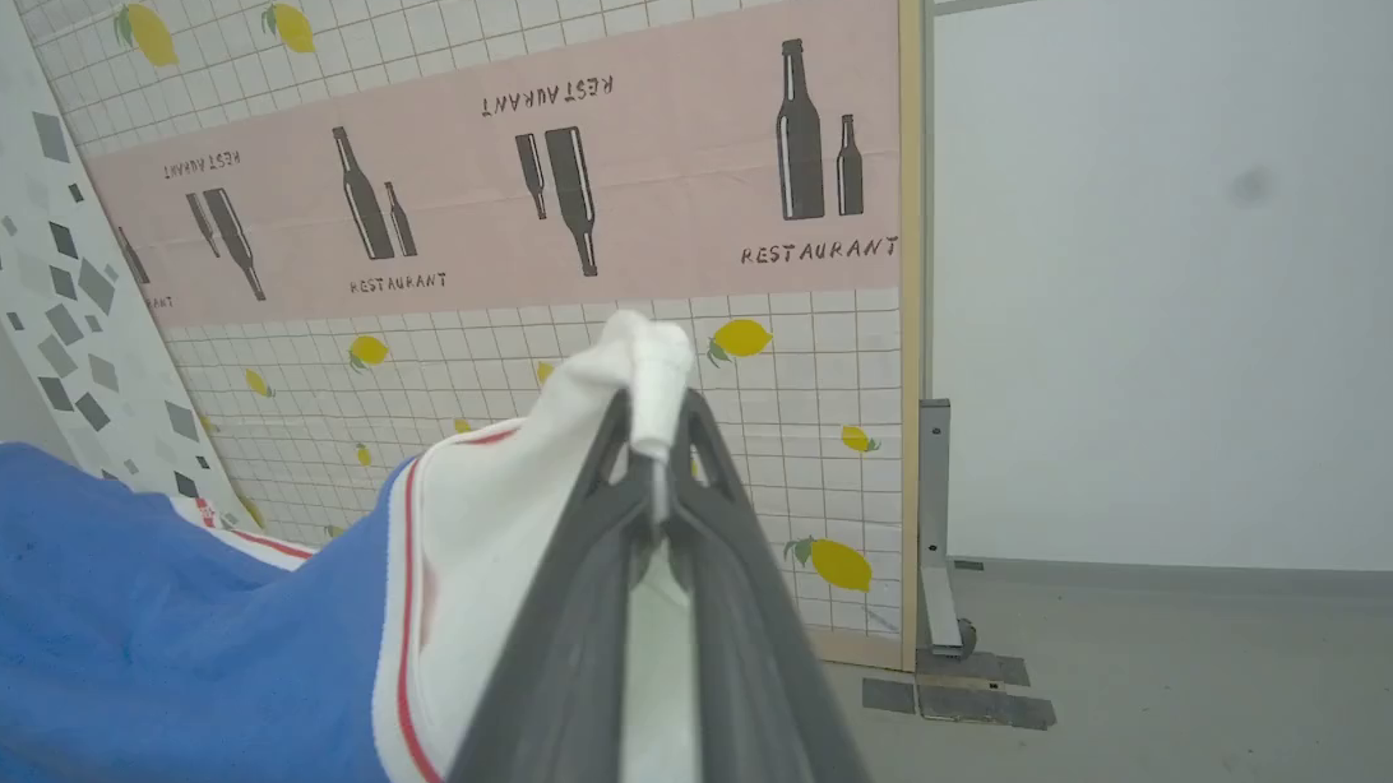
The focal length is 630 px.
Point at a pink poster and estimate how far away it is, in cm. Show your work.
Pixel: (658, 161)
Edges: (490, 65), (505, 305)
Size in the image = sqrt((505 - 490)**2 + (305 - 65)**2) = 240 px
Real size ~ 30.3 cm
Depth = focal length * real size / size in the image = 630 * 30.3 / 240 = 79.5 cm
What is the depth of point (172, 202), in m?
0.980
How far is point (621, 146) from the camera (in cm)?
73.9
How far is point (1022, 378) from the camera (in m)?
0.891
